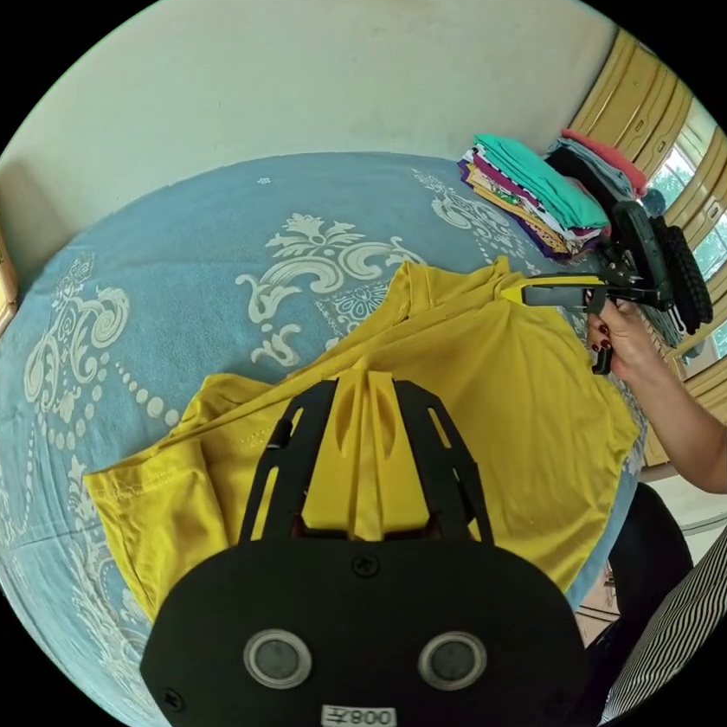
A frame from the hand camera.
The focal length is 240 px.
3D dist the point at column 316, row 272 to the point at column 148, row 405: 0.35 meters
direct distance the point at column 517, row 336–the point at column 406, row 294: 0.24 meters
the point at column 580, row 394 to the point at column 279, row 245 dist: 0.70 meters
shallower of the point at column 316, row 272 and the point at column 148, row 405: The point at column 148, row 405
